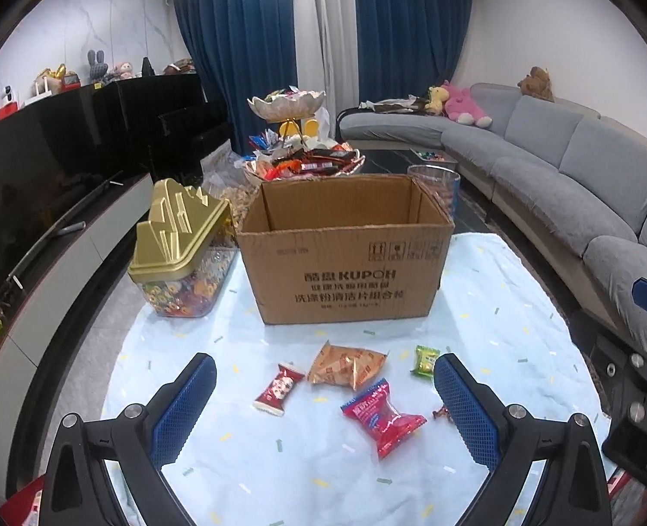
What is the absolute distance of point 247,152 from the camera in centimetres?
248.9

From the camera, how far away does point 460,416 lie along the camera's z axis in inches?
2.94

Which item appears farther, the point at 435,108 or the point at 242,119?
the point at 242,119

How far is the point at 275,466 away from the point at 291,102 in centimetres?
64.2

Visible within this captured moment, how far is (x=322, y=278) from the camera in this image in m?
0.297

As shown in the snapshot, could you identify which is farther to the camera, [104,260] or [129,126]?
[129,126]

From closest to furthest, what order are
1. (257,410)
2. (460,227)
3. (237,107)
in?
(257,410) < (460,227) < (237,107)

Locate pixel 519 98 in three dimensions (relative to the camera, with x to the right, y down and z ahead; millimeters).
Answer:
(1549, -1350, 1381)

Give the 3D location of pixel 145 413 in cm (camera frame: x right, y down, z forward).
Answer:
(-5.6, 4.6, 5.9)

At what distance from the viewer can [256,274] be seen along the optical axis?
294 millimetres

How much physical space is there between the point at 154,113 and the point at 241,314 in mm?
2026

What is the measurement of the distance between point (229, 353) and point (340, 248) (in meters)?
0.200

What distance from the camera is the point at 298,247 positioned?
0.270 meters

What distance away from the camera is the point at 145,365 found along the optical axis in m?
0.301

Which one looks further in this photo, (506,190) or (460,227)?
(506,190)

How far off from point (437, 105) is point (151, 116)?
2.416 m

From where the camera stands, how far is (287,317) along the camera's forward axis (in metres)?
0.342

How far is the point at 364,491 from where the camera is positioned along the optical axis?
18.0cm

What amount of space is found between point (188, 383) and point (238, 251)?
44.5 centimetres

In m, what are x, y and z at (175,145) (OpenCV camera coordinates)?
(-1.020, -0.828, 1.515)

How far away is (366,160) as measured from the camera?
36.60 inches

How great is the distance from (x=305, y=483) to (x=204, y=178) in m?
0.562

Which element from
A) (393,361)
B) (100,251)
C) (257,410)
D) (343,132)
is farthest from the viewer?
(343,132)
